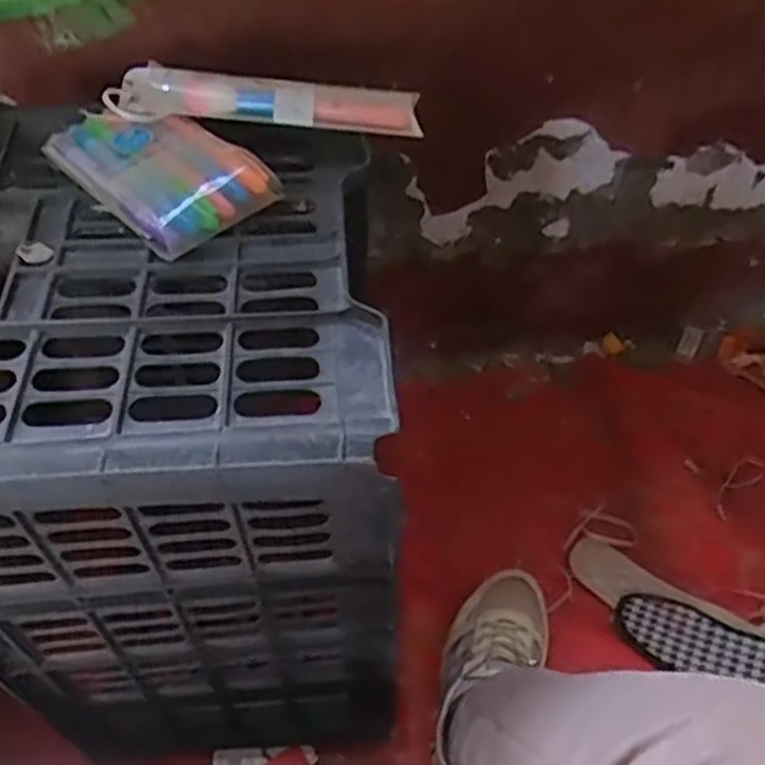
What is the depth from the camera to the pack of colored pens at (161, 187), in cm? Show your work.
Edges: (42, 149), (282, 195)
Actual span parallel to the image plane: about 15.6 cm
Apparent span = sqrt((282 - 42)^2 + (195 - 149)^2) = 244 px
Focal length: about 780 px
Depth = focal length * actual span / apparent span = 780 * 15.6 / 244 = 49.9 cm
